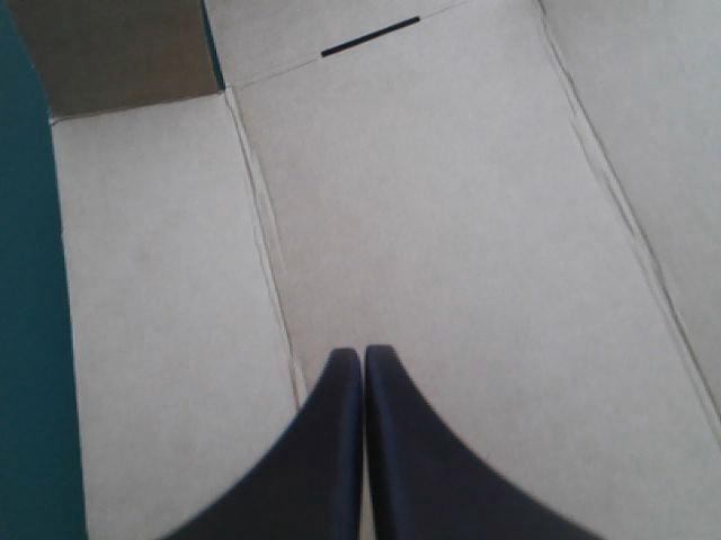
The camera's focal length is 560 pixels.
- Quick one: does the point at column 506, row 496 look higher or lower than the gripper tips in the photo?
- lower
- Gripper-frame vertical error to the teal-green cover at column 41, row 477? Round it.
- down by 0.13 meters
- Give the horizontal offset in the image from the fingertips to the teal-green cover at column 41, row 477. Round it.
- left by 0.15 meters
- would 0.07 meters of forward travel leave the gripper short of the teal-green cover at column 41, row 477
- yes
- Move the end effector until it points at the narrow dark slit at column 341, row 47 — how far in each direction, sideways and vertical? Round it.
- left by 0.01 meters, up by 0.06 meters
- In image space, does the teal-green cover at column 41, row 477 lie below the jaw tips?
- yes
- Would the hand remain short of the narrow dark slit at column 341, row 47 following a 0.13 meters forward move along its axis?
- yes
